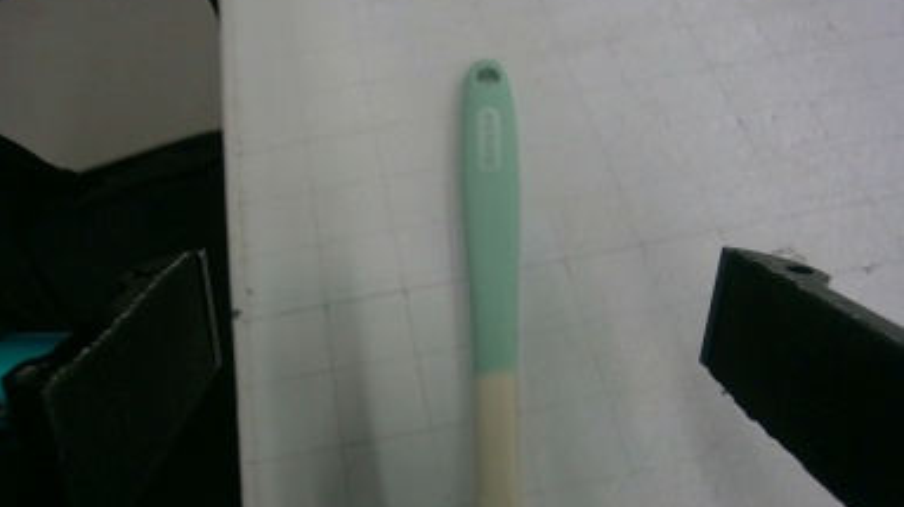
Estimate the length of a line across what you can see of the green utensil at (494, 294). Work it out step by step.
Real size ≈ 1.3 cm
Endpoints: (469, 295), (516, 294)
Size in the image = √((516 − 469)² + (295 − 294)²) = 47 px
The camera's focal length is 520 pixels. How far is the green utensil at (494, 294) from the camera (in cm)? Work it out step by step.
Distance = focal length × real size ÷ size in the image = 520 × 1.3 ÷ 47 = 14.4 cm
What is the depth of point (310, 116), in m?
0.18
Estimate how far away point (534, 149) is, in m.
0.17
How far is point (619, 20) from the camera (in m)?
0.19
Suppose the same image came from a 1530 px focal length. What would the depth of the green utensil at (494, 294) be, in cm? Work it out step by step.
Distance = focal length × real size ÷ size in the image = 1530 × 1.3 ÷ 47 = 42.3 cm
